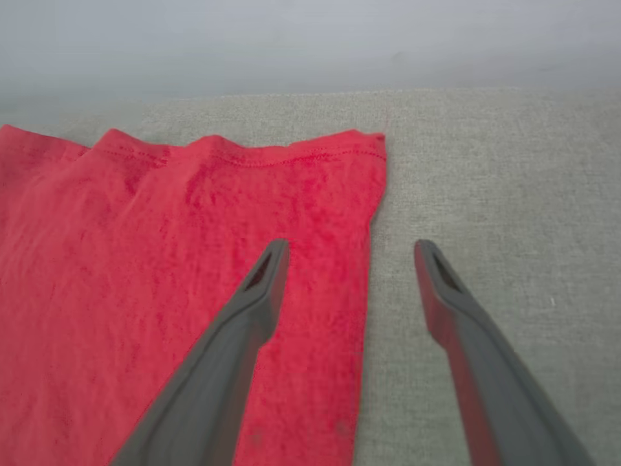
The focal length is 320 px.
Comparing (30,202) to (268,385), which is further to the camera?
(30,202)

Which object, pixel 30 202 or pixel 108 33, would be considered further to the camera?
pixel 108 33

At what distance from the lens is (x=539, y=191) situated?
0.174 m

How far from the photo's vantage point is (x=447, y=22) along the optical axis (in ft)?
0.939

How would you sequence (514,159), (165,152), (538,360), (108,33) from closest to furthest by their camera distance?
1. (538,360)
2. (514,159)
3. (165,152)
4. (108,33)

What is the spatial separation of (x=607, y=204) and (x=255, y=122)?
238 mm

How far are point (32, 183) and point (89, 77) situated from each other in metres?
0.247

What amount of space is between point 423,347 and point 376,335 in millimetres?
24

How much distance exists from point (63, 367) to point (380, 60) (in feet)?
1.231

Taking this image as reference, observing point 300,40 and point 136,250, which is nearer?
point 136,250

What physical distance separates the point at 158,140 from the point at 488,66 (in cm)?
33.6

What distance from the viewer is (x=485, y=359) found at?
0.211 ft

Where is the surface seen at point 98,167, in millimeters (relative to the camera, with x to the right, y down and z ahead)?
(-148, -46, 235)

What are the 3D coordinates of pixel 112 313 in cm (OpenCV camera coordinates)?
(-11.4, 4.7, 19.4)

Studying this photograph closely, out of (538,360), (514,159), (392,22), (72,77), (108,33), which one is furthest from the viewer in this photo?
(72,77)

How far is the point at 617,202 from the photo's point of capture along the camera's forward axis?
162 millimetres

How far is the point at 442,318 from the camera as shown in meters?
0.080

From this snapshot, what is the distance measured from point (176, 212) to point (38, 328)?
10.5 centimetres

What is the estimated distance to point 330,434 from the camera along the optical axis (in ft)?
0.484

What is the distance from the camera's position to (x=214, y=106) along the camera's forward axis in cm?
26.0

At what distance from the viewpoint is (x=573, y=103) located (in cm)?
20.0

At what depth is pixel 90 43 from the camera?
0.371m

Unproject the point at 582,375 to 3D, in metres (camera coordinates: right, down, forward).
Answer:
(0.130, 0.069, 0.135)
